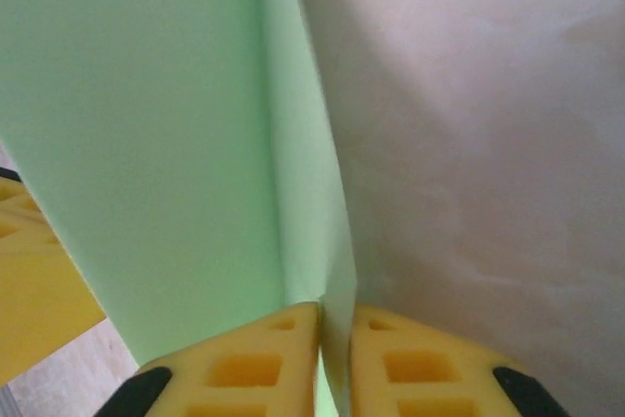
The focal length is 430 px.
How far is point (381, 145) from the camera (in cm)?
9.4
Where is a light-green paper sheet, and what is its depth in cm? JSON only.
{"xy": [155, 105], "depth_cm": 9.6}
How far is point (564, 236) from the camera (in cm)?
7.1
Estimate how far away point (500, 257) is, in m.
0.079
